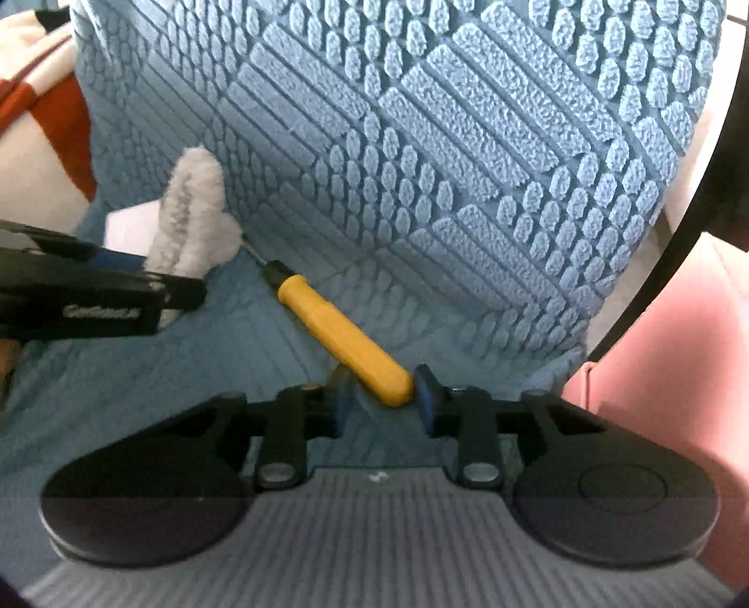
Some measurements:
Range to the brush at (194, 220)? ~158 millimetres
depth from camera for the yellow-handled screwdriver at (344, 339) ~147 millimetres
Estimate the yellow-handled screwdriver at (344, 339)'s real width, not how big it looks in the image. ~17 millimetres
